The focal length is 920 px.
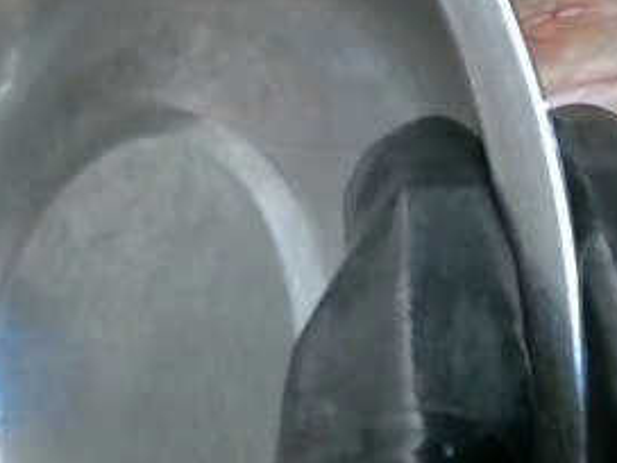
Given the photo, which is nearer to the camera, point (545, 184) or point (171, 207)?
point (545, 184)

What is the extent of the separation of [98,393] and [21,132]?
0.060 meters

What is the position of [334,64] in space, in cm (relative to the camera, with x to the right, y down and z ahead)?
(0.4, -2.3, 12.2)

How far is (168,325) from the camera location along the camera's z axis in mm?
143

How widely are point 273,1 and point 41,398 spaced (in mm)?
86

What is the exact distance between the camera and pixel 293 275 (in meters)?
0.126

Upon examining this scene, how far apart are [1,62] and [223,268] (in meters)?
0.081

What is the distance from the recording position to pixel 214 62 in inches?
5.63

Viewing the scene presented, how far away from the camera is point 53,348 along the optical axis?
0.171 m

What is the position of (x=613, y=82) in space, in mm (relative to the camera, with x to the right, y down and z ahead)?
(217, -105, 624)

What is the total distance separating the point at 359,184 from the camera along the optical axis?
0.080 meters

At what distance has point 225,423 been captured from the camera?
0.429 feet

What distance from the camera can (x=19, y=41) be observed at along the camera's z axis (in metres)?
0.182

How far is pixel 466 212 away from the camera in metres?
0.070

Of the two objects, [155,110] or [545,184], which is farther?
[155,110]

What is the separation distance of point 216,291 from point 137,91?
0.043m

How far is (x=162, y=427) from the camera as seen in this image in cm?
14.1

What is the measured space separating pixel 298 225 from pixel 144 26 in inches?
2.07

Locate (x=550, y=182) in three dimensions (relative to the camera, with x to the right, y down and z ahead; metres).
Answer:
(0.019, -0.004, 0.069)

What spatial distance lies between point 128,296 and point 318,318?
0.287 ft
